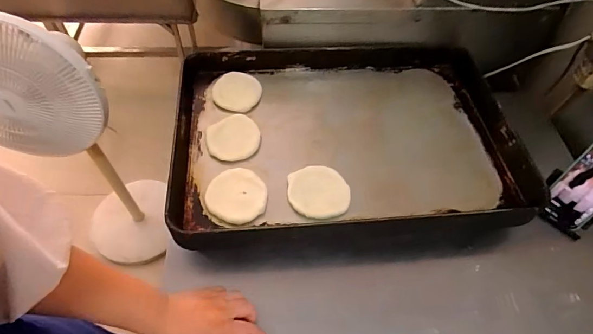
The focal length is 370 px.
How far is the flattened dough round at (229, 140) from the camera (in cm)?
67.4
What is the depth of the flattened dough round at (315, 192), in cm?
61.7
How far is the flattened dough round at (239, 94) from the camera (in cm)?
74.5
